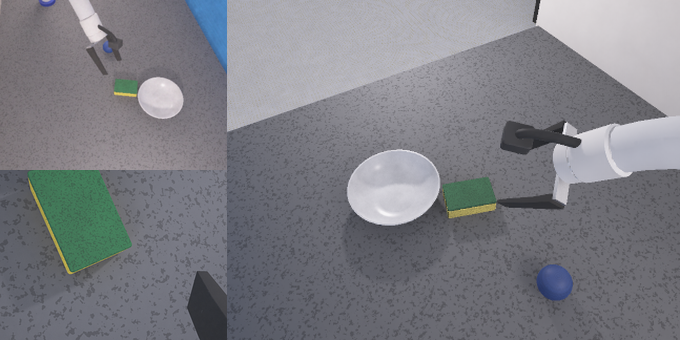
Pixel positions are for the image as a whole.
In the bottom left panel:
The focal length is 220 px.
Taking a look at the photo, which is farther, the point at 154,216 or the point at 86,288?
the point at 154,216

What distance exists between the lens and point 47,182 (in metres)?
0.189

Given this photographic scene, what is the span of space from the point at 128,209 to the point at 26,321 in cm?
15.3

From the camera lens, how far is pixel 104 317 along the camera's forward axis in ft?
0.717

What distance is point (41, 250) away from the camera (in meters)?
0.211

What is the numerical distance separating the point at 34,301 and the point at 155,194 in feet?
0.579

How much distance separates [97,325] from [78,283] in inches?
1.82

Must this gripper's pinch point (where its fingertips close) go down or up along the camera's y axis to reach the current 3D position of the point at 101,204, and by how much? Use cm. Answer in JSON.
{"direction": "up", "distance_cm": 6.2}

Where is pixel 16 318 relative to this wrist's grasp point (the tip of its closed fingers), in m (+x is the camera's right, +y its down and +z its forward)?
(-0.077, 0.042, 0.093)

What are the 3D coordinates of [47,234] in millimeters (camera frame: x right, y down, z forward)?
(-65, -20, 215)

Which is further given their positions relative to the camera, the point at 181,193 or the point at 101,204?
the point at 181,193

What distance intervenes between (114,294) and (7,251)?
0.111m

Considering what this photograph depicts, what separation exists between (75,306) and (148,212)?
13.1 centimetres

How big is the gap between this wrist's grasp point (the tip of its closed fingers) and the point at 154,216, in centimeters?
16.8

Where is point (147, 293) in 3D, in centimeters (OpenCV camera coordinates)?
(3.7, 4.2, 23.5)

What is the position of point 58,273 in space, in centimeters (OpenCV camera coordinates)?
(-5.4, 1.8, 21.2)

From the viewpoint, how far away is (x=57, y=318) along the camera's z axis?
206 millimetres

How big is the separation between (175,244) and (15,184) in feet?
0.598

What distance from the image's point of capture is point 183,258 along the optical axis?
9.96 inches

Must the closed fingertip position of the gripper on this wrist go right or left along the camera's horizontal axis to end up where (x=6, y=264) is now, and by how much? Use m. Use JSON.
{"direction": "left", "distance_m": 0.088}

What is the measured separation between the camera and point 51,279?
0.689 feet

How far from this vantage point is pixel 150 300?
23.5cm

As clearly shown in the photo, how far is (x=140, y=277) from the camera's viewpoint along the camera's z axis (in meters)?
0.235

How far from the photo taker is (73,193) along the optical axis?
19.4 cm
